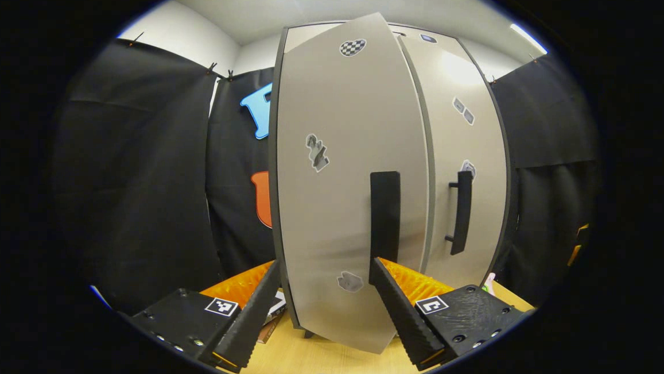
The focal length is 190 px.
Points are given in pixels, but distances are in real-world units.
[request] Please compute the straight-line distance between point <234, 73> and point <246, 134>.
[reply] 0.618 m
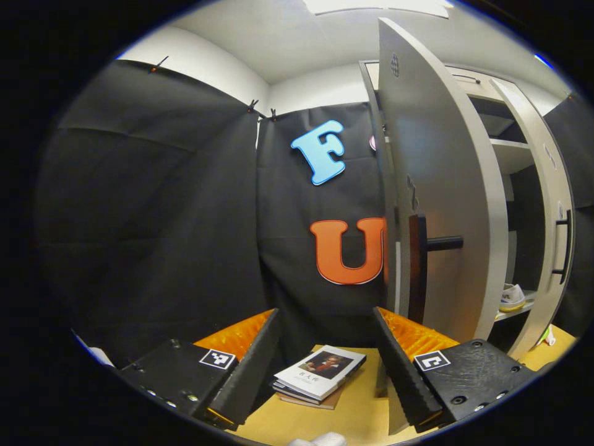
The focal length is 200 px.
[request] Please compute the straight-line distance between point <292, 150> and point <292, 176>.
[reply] 0.179 m
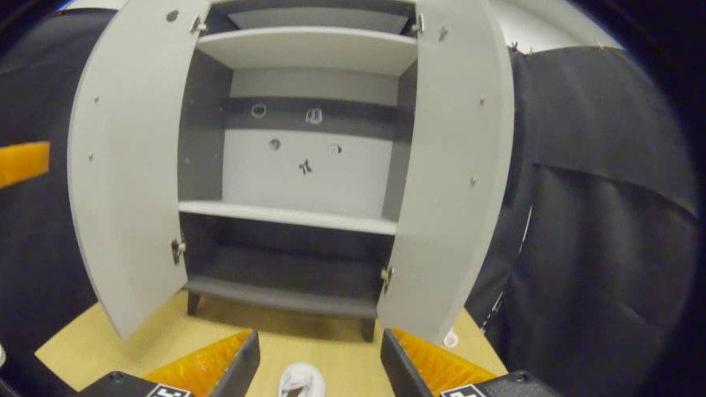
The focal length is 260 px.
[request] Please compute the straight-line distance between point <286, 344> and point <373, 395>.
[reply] 0.246 m
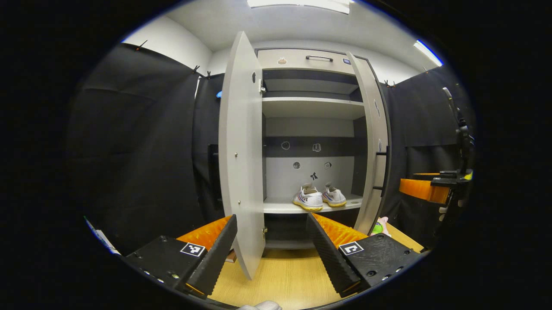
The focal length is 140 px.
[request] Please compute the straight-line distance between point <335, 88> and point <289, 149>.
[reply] 0.472 m
